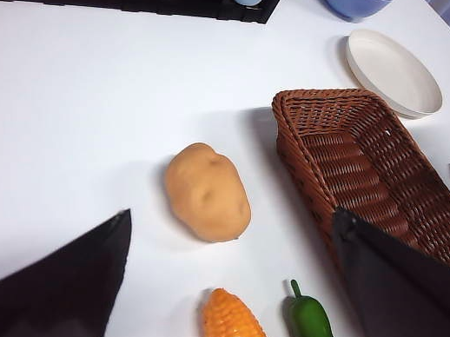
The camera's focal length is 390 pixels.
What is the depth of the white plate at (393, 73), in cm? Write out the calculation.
Actual size ≈ 19.6 cm
Opposite edges: (346, 39), (438, 109)
Apparent size = sqrt((438 - 346)^2 + (109 - 39)^2) = 116 px
Depth = focal length * actual size / apparent size = 390 * 19.6 / 116 = 65.9 cm
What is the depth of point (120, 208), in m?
0.355
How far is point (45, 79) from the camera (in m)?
0.401
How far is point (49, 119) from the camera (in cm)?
37.6
